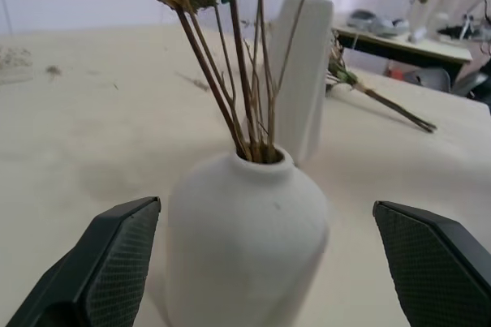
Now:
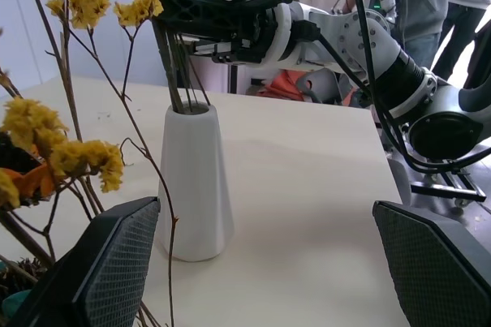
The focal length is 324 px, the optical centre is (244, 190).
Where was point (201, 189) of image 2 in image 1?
[300, 94]
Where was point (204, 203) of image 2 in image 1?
[298, 110]
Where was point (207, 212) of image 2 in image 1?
[298, 120]
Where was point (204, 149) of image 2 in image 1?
[315, 51]
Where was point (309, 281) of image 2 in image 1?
hidden
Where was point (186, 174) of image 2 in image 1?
[289, 75]
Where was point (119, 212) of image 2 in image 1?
on the gripper
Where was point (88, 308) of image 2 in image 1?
on the gripper
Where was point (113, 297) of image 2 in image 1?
on the gripper
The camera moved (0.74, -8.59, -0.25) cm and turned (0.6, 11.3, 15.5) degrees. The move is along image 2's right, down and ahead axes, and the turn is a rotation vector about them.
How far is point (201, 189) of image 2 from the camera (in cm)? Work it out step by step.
Same point in image 1: (300, 94)
Lens distortion: small
Corrected for the turn = (300, 94) rotated by (-0.6, -11.3, -15.5) degrees = (209, 95)
Disparity in y = 95 - 189 = -94 px
Pixels from centre = 95 - 190 = -95 px
Depth = (focal length × move down - pixels from centre × move ahead) / disparity = (324 × (-8.59) - (-95) × (-0.25)) / (-94) = (-2783.16 - 23.75) / (-94) = -2806.91 / (-94) = 29.9 cm
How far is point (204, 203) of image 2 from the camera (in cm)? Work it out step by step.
Same point in image 1: (298, 110)
Lens distortion: small
Corrected for the turn = (298, 110) rotated by (-0.6, -11.3, -15.5) degrees = (212, 111)
Disparity in y = 111 - 203 = -92 px
Pixels from centre = 111 - 190 = -79 px
Depth = (focal length × move down - pixels from centre × move ahead) / disparity = (324 × (-8.59) - (-79) × (-0.25)) / (-92) = (-2783.16 - 19.75) / (-92) = -2802.91 / (-92) = 30.5 cm
